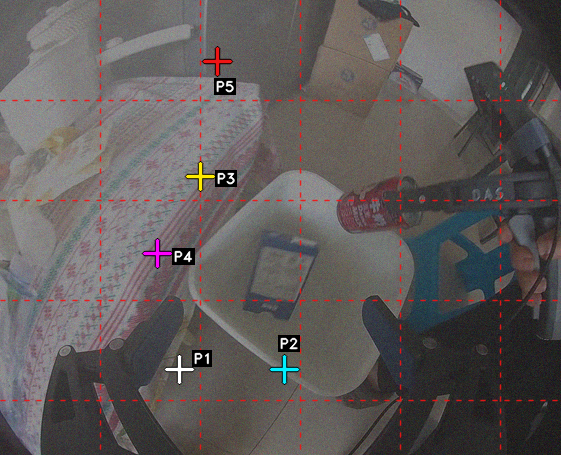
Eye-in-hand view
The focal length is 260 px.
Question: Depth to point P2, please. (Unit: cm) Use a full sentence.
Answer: The range from the camera to point P2 is 17.8 cm.

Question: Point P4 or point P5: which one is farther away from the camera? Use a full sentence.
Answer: Between point P4 and point P5, the more distant from the lens is point P5.

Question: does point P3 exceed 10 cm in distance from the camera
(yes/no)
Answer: yes

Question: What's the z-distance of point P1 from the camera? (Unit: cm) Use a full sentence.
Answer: The picture puts point P1 at a depth of 36.7 cm.

